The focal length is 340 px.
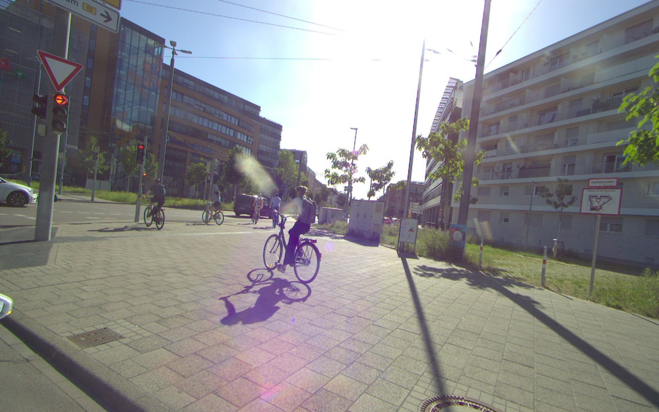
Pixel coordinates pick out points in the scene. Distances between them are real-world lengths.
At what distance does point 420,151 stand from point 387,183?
1636cm

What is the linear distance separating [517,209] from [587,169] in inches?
331

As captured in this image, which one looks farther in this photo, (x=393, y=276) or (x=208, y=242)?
(x=208, y=242)

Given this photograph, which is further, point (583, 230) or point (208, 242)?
point (583, 230)

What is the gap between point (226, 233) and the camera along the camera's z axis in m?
12.8

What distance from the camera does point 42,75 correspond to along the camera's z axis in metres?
7.27

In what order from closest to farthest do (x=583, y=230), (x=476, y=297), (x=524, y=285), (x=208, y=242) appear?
(x=476, y=297)
(x=524, y=285)
(x=208, y=242)
(x=583, y=230)

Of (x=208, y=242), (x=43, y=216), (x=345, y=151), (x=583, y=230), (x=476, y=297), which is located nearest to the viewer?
(x=476, y=297)

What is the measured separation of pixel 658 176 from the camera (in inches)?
1057

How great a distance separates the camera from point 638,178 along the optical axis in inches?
1111

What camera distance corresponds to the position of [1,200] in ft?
43.4

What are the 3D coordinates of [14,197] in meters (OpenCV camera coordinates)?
(-12.67, -0.70, 13.56)

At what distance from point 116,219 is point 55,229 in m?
5.47

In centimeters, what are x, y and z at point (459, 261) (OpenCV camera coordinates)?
(439, 150, 1155)

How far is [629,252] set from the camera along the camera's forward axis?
28.8m

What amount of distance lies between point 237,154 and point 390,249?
2669 centimetres

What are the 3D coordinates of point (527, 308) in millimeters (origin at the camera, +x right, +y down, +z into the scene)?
(3448, 1572, 5938)

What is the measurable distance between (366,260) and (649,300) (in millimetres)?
6266

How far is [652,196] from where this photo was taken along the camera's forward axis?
27545 mm

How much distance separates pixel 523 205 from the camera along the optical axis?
126 feet

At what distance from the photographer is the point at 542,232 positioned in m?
36.5

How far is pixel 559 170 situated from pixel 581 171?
2.18 metres

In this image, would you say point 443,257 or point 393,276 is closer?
point 393,276
